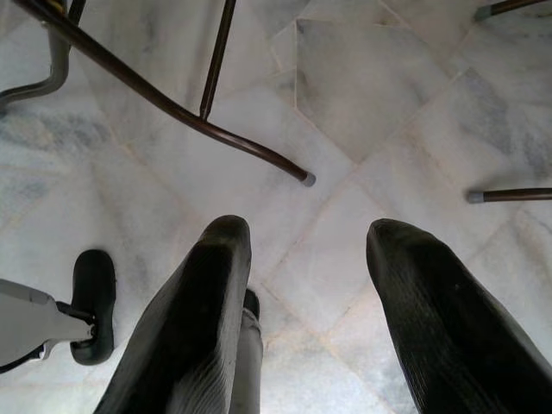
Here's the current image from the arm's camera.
what is distance between point (164, 206) and point (34, 213)
a. 5.3 centimetres
b. 11.5 centimetres
c. 24.8 centimetres

c.

Estimate the camera's range to point (247, 28).
a. 73.9 centimetres
b. 114.0 centimetres

a.

Find the distance between point (6, 97) and point (131, 153).
a. 49.3 centimetres
b. 74.3 centimetres
c. 21.7 centimetres
d. 32.7 centimetres

c.

If I'm looking through this camera, how far away is point (164, 206)?
a. 66.8 centimetres
b. 17.1 centimetres
c. 33.8 centimetres
d. 132.0 centimetres

a.

What depth would a depth sensor at the camera report for point (365, 312)?
a. 64.7 centimetres
b. 39.2 centimetres

a.

What's the depth of point (329, 149) in this frame?
a. 141.9 centimetres
b. 69.8 centimetres

b.

